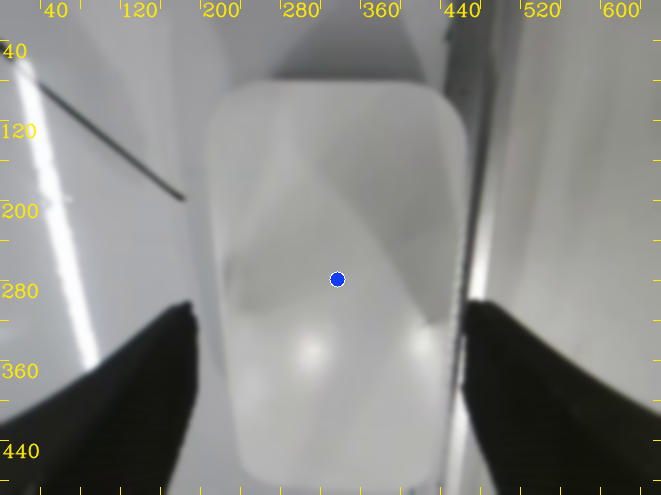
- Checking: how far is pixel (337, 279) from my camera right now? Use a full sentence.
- The range from the camera to pixel (337, 279) is 0.139 metres.
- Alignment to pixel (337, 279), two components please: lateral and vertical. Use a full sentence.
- Along its own axes, the gripper should go toward pixel (337, 279) by 0.003 metres right and 0.003 metres up.
